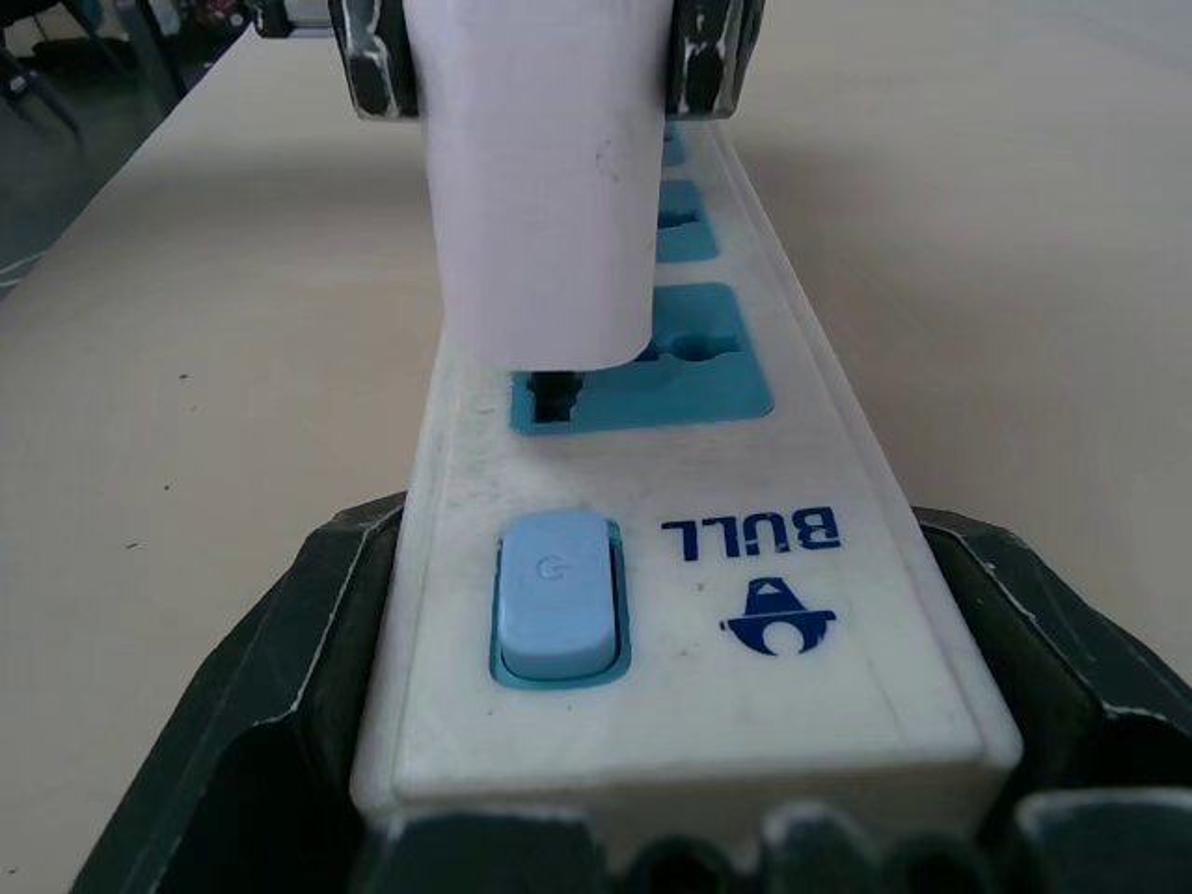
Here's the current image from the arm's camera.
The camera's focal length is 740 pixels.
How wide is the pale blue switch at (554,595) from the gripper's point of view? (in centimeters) That'd be about 1.1 cm.
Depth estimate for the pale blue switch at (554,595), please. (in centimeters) About 6.9 cm from the camera.
